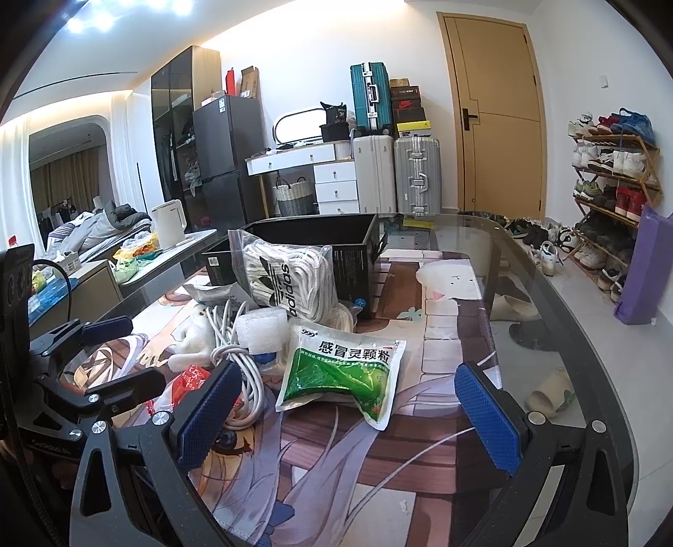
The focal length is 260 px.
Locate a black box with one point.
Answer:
[336, 248]

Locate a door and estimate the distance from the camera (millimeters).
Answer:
(497, 118), 1685 millimeters

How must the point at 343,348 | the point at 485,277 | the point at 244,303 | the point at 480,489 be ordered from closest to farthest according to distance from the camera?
the point at 480,489, the point at 343,348, the point at 244,303, the point at 485,277

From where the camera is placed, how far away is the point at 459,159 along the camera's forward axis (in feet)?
6.542

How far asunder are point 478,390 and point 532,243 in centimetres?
189.2

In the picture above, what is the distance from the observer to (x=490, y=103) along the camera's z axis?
1.640m

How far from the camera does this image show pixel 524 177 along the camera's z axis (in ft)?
6.021

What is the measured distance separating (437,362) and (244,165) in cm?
249.8

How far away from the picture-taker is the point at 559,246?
1.358m

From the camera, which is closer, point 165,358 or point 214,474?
point 214,474

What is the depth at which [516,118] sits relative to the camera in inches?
63.38

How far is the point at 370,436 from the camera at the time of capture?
0.424 ft

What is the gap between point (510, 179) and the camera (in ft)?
6.219

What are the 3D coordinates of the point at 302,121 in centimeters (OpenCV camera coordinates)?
(-33.5, -145.8, 216.4)

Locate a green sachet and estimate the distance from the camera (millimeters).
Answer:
[341,375], 152 millimeters

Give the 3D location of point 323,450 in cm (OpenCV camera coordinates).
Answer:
(-0.9, 10.1, 12.3)

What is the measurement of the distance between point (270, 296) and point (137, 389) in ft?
0.445

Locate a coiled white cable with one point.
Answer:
[239,362]

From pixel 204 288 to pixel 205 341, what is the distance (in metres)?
0.053

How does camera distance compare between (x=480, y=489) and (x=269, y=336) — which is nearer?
(x=480, y=489)

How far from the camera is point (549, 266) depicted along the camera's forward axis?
1.053 meters

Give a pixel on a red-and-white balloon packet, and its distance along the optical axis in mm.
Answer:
(189, 379), 142 mm

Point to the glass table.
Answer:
(547, 303)
